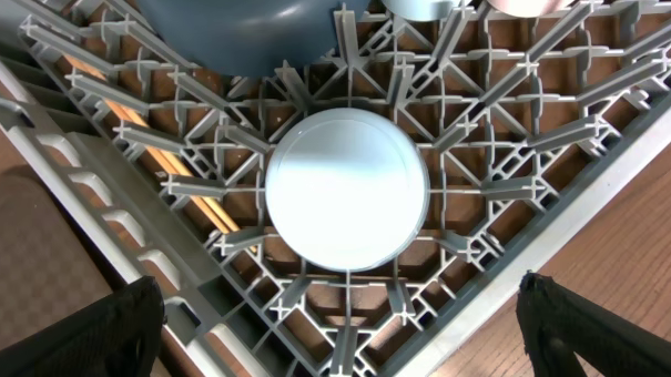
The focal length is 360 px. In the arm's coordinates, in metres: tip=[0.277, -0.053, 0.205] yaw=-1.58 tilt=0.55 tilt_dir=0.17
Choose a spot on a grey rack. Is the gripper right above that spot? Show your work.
Grey rack: at (53, 115)
Spot straight below the gripper: (356, 256)
Offset right in the picture ≈ -0.248 m
Offset up in the picture ≈ 0.104 m
Picture right, in the arm's axes = (cos(yaw), sin(yaw)) = (cos(-1.58), sin(-1.58)) = (-0.009, -1.000)
Picture up, in the arm's axes = (-sin(yaw), cos(yaw)) = (1.000, -0.009)
Move = offset right × picture right + offset up × picture up = -0.248 × (-0.009, -1.000) + 0.104 × (1.000, -0.009) = (0.106, 0.247) m
Goal = tip + move = (0.277, -0.053) + (0.106, 0.247) = (0.383, 0.194) m
Length of the move = √(0.106² + 0.247²) = 0.269 m
Lined up (within 0.02 m)? 0.269 ≥ 0.02, so no
